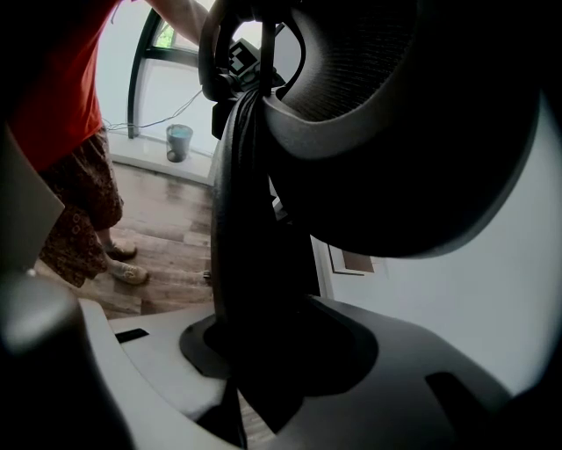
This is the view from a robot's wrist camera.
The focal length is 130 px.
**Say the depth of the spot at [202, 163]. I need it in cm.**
114cm

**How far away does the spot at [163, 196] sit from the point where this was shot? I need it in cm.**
87cm

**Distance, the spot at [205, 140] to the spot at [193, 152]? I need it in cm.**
20cm

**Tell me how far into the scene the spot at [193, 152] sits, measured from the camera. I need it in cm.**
112cm

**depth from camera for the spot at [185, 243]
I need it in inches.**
33in

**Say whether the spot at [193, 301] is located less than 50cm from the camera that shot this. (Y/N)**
N

